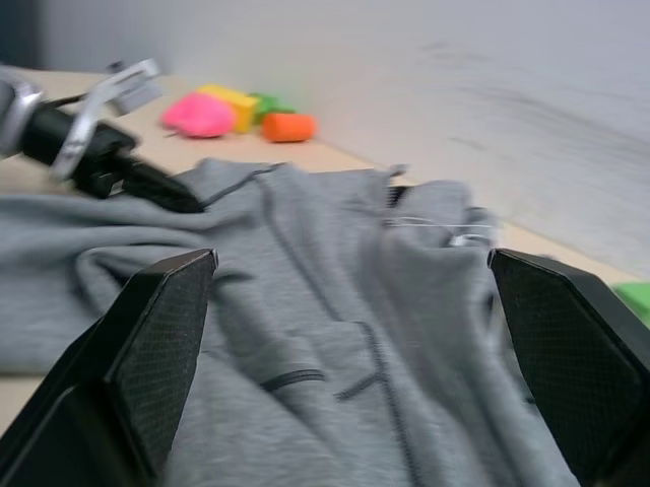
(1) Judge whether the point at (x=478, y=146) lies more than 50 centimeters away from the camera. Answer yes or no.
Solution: yes
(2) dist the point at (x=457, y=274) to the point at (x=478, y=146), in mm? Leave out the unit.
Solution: 467
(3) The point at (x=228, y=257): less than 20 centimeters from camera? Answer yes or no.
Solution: no
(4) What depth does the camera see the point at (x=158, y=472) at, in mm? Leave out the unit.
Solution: 67
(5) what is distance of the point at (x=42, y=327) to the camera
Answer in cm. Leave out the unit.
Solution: 20.9
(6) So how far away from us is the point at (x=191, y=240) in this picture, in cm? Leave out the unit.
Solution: 30.4
